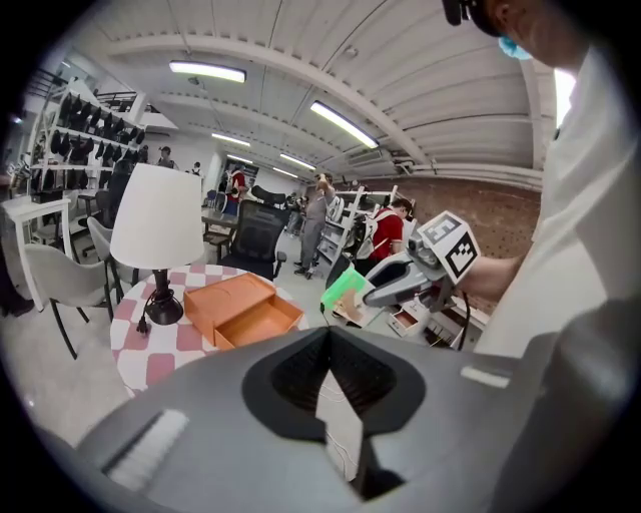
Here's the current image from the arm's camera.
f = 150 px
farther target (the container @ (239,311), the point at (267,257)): the point at (267,257)
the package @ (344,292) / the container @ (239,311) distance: 29 cm
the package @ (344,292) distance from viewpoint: 23 cm
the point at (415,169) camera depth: 238 cm
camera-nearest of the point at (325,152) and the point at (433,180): the point at (433,180)
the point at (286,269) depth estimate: 262 cm
